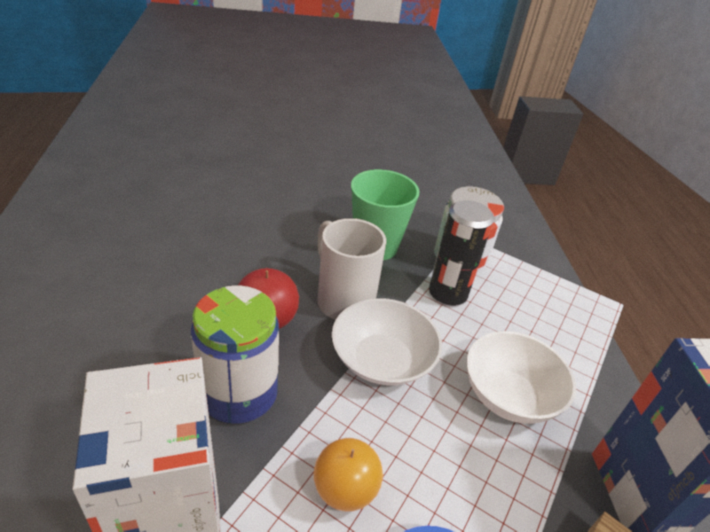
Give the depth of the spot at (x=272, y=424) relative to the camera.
It's about 547 millimetres away.
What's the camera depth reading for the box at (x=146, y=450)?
It's about 304 millimetres away.
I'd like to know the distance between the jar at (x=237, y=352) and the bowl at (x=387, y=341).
Around 216 millimetres, point to point.
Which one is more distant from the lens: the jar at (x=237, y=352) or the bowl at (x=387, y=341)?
Farther: the bowl
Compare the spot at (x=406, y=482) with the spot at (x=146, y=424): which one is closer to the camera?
It's the spot at (x=146, y=424).
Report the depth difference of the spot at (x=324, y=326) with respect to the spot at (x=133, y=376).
About 315 millimetres.
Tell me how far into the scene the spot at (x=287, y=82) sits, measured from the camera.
The camera is 1195 millimetres from the spot at (x=287, y=82).
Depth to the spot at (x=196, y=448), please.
Roughly 308 millimetres.
